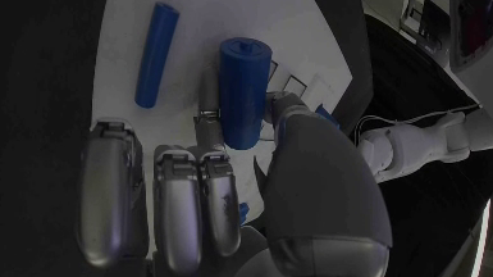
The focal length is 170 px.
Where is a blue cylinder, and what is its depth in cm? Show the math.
Location: (164, 19)
Opposite edges: (141, 105), (168, 6)
Apparent span = √((168 − 141)² + (105 − 6)²) = 103 px
Physical span ≈ 5.0 cm
Depth = focal length × physical span / apparent span = 170 × 5.0 / 103 = 8.3 cm
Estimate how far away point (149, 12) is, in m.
0.083
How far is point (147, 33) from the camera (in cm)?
8.4
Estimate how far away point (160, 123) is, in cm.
12.9
